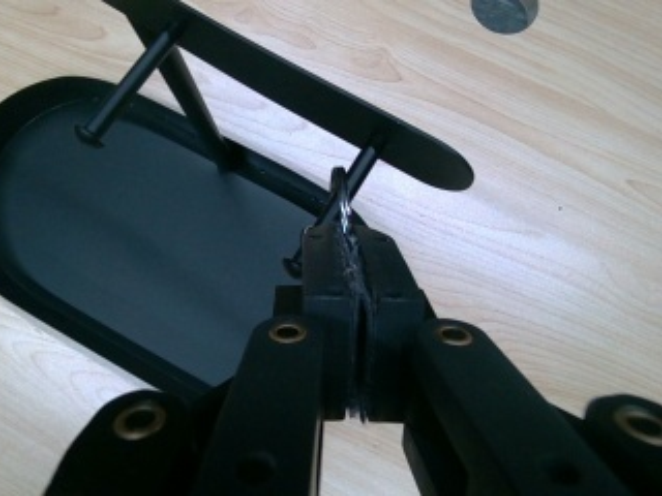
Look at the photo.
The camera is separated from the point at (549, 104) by 33cm.
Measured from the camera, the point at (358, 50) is 33cm away.
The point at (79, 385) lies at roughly 28cm from the camera.
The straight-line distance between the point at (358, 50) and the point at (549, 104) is 14cm.
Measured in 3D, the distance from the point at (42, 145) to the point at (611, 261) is 40cm.
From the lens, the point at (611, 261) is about 31cm away.
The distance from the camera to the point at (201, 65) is 32cm.
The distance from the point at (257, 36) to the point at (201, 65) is 5cm.
